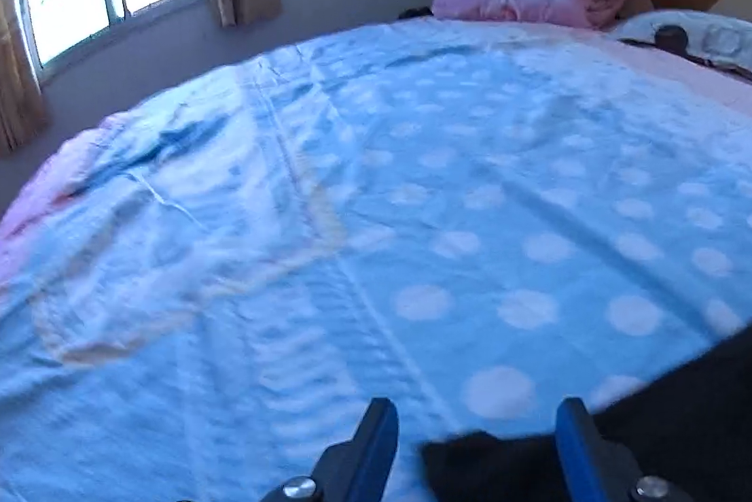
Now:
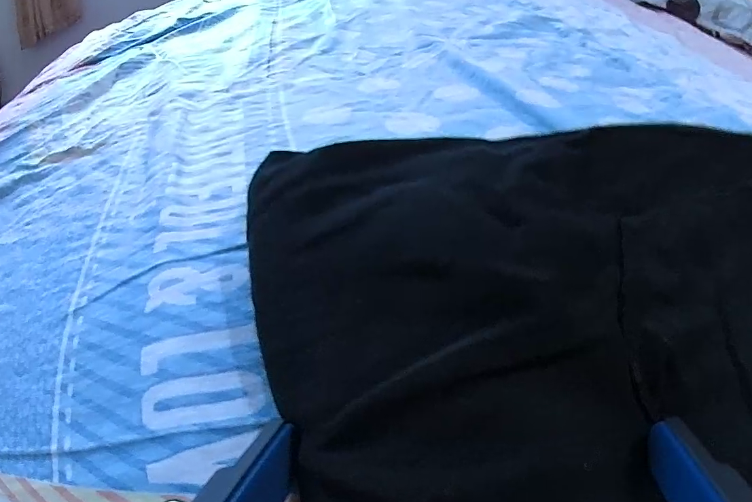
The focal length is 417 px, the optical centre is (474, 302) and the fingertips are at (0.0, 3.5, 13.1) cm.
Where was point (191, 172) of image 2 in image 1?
[296, 413]
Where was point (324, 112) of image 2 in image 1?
[417, 300]
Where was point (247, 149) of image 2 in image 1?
[355, 374]
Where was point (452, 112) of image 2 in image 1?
[561, 283]
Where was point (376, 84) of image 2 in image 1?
[453, 242]
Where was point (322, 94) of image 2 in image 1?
[397, 265]
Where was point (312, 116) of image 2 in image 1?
[408, 308]
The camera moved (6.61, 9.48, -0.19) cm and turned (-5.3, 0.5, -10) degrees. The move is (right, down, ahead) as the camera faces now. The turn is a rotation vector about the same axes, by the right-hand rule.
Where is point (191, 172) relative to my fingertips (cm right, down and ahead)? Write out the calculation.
In image 1: (296, 413)
Lens distortion: too large to triangulate
Depth ≈ 18.8 cm
Right of the camera ≈ -16.0 cm
Down from the camera ≈ -7.4 cm
Offset = (right, down, depth) - fingertips = (-16.0, -7.4, 18.8) - (0.0, 3.5, 13.1) = (-16.0, -10.9, 5.7) cm
If I closed now, would that point be between the fingertips? no
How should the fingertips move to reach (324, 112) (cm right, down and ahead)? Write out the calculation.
In image 1: (417, 300)
Lens distortion: too large to triangulate
Depth ≈ 23.7 cm
Right of the camera ≈ -9.7 cm
Down from the camera ≈ -12.3 cm
Offset = (right, down, depth) - fingertips = (-9.7, -12.3, 23.7) - (0.0, 3.5, 13.1) = (-9.7, -15.8, 10.6) cm
If I closed now, would that point be between the fingertips? no
